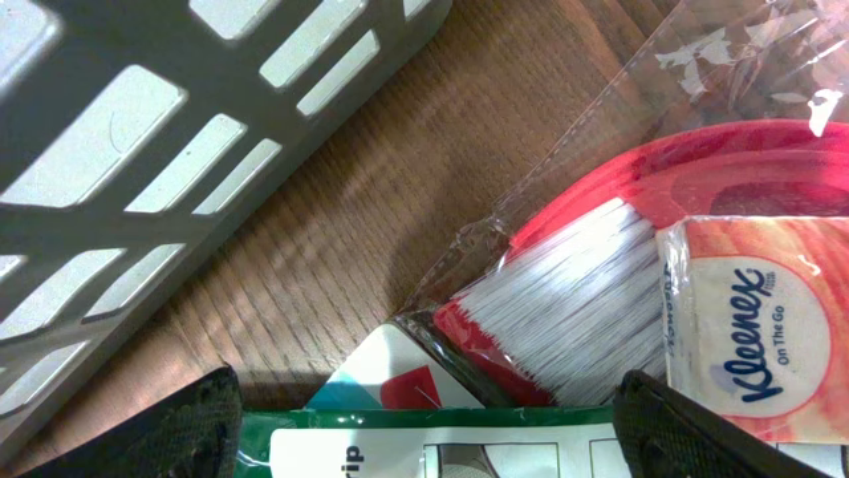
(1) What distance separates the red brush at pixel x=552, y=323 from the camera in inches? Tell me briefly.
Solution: 6 inches, roughly.
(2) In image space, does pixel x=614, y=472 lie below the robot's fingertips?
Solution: Yes.
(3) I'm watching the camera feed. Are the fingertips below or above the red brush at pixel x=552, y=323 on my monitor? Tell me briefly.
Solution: The fingertips appear below the red brush at pixel x=552, y=323 in the picture.
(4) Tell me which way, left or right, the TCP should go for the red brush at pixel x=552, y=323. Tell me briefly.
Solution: Right!
